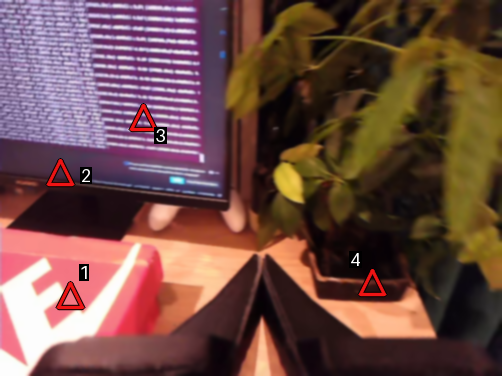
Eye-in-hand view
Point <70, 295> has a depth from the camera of 35 cm.
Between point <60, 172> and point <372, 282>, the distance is 44 cm.
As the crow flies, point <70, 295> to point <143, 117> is 21 cm.
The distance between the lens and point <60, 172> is 48 cm.
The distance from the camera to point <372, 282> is 46 cm.
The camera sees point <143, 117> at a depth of 42 cm.
